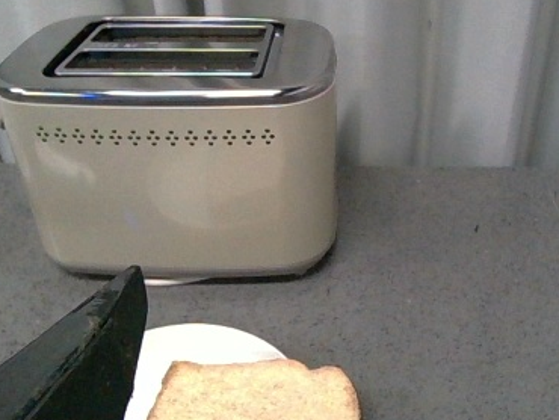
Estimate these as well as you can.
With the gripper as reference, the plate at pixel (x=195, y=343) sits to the left.
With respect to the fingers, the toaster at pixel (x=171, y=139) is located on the left.
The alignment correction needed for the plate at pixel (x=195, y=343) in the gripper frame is 11 centimeters to the left and 27 centimeters down.
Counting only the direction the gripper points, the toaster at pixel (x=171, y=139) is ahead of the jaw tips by 29 centimeters.
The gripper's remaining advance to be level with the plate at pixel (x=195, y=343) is 23 centimeters.
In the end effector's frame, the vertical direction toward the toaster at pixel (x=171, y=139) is down.
